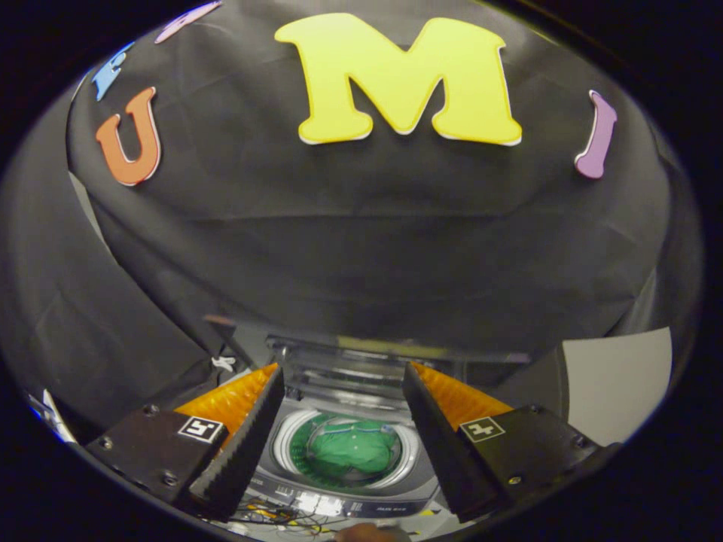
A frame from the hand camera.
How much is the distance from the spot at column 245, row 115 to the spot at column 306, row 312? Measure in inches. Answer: About 26.2in
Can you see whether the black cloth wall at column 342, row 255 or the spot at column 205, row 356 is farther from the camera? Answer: The spot at column 205, row 356
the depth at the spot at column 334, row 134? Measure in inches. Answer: About 12.9in
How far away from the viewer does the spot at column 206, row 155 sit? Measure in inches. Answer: About 14.0in
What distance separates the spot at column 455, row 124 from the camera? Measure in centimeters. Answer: About 28.8cm
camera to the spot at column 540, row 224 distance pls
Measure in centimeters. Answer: About 41.4cm
